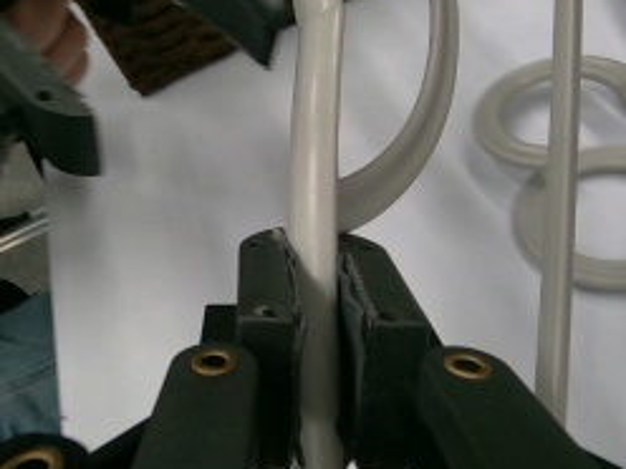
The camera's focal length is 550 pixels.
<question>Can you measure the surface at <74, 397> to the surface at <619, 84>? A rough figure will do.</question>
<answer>The distance from the surface at <74, 397> to the surface at <619, 84> is 10 inches.</answer>
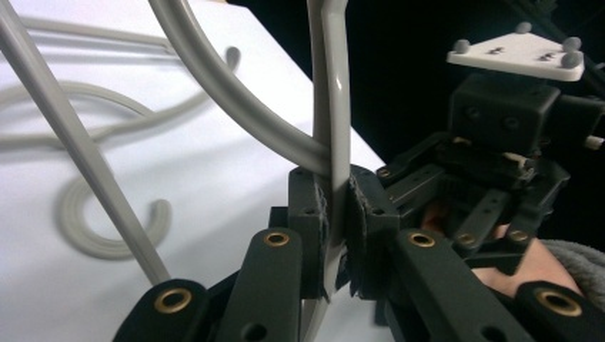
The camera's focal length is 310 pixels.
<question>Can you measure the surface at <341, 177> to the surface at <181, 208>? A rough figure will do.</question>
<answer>The distance from the surface at <341, 177> to the surface at <181, 208> is 7 inches.</answer>
